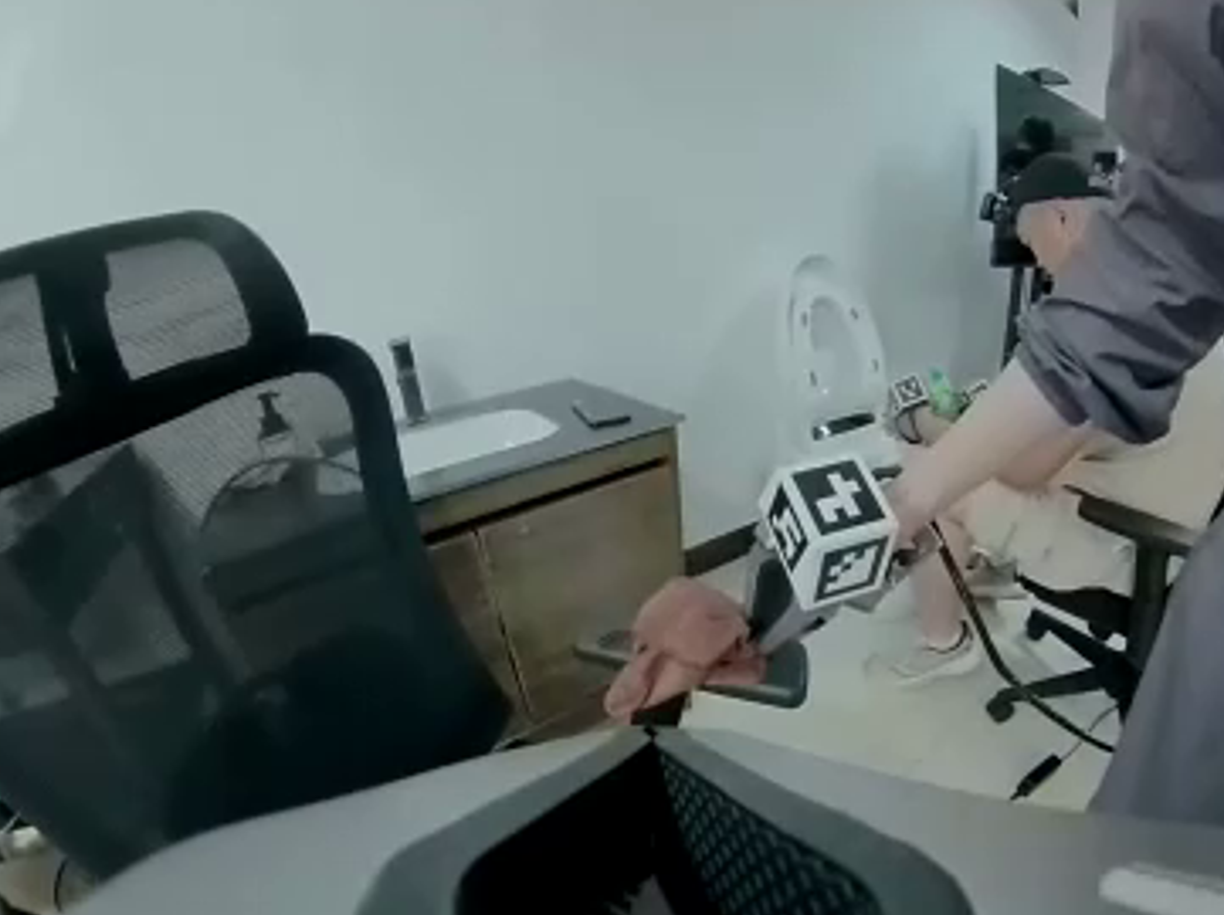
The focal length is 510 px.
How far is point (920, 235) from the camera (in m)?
1.830
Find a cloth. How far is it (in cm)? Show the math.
Position in the image: (693, 632)
Edges: (658, 595), (686, 692)
Apparent size = √((686 - 658)² + (692 - 595)²) = 101 px
Actual size ≈ 9.7 cm
Depth = focal length × actual size / apparent size = 510 × 9.7 / 101 = 49.0 cm
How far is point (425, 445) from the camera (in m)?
0.925
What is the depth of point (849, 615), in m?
1.374
